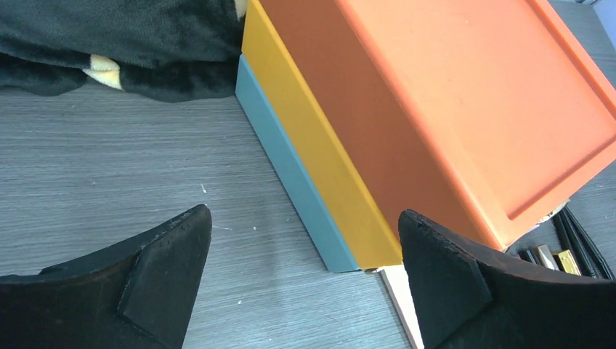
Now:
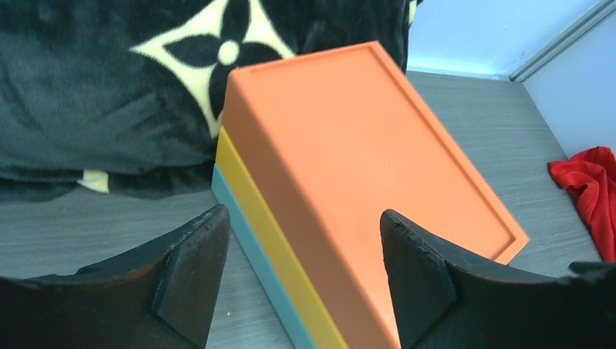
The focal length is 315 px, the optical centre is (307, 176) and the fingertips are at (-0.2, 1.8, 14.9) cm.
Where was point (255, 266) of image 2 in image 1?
[285, 182]
